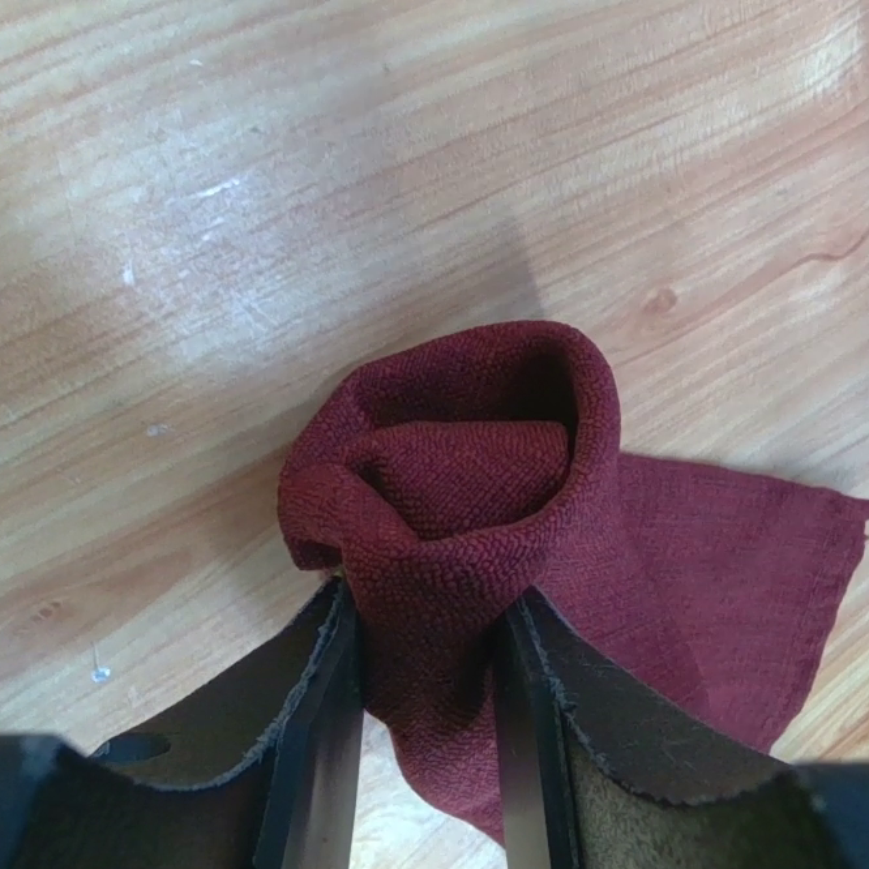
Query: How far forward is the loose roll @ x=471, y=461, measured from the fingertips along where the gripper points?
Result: 1.0 centimetres
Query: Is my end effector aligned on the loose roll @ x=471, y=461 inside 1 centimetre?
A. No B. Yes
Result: A
